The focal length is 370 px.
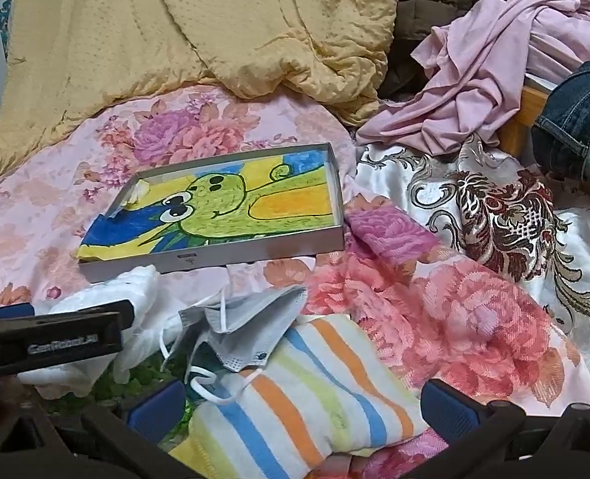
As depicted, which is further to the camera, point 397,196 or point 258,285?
point 397,196

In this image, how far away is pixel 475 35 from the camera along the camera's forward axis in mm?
455

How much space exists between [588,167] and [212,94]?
692 millimetres

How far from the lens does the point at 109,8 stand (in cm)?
74.9

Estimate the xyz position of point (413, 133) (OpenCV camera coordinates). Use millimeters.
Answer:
(183, -170, 542)

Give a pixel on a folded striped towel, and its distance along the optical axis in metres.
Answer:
(298, 419), 0.179 metres

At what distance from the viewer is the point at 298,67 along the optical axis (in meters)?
0.655

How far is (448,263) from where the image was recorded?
0.321 meters

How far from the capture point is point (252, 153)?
62.0 centimetres

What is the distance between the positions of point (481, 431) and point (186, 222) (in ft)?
1.676

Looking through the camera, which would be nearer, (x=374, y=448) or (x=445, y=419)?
(x=445, y=419)

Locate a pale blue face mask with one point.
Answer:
[244,331]

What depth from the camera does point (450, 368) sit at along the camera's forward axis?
0.826ft

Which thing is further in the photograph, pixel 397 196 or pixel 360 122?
pixel 360 122

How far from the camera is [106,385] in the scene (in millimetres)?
231

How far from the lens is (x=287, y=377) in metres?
0.205

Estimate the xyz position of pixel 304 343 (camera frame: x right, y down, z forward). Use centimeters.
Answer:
(0.7, 7.6, 26.1)

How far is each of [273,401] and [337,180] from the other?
358 millimetres

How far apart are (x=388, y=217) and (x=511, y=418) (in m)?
0.362
